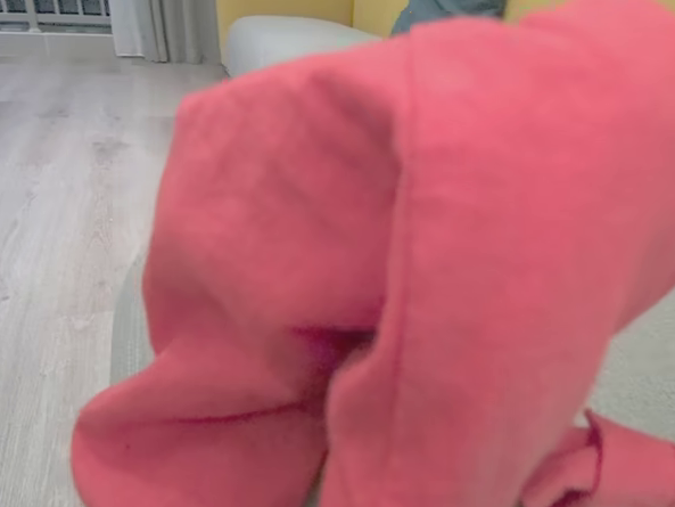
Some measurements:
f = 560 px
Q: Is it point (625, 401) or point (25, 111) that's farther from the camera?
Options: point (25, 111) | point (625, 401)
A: point (25, 111)
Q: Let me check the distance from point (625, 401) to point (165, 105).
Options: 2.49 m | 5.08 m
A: 2.49 m
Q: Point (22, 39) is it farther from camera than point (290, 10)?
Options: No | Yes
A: Yes
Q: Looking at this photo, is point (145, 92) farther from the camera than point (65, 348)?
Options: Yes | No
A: Yes
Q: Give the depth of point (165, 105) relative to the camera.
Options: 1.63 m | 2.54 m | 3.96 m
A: 2.54 m
